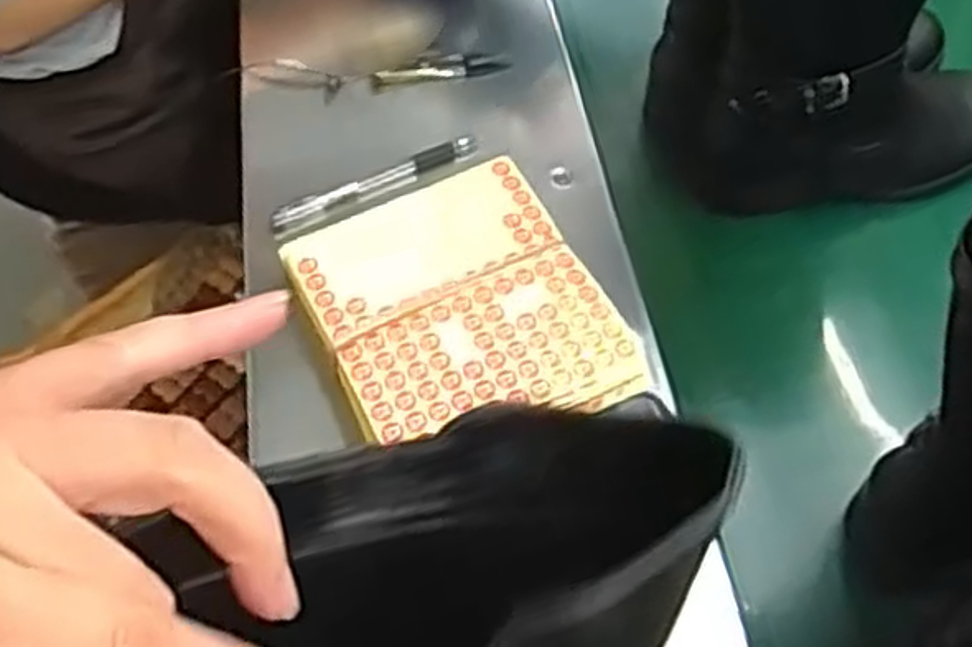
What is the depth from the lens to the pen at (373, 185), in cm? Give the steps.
Opposite edges: (270, 228), (476, 145)
Real size across the line of sight ≈ 15.0 cm
Apparent size = √((476 - 270)² + (228 - 145)²) = 222 px
Focal length ≈ 1080 px
Depth = focal length × real size / apparent size = 1080 × 15.0 / 222 = 73.0 cm
